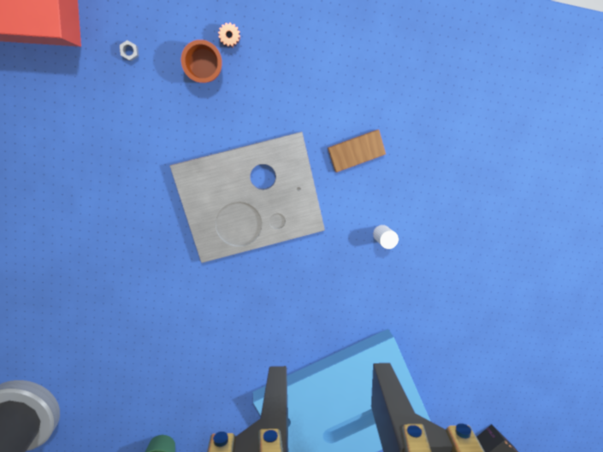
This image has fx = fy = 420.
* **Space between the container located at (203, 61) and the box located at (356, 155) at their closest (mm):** 140
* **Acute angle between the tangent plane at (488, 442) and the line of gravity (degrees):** 0
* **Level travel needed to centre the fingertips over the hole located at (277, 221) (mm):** 10
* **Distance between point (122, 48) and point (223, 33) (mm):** 103
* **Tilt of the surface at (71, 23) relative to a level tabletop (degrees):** 90
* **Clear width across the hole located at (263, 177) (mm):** 29
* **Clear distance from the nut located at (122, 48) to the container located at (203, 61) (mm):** 47
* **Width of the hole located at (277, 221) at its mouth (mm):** 19
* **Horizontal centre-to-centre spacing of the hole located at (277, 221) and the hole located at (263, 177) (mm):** 54
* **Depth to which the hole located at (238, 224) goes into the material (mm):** 5
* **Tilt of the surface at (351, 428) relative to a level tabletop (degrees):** 89
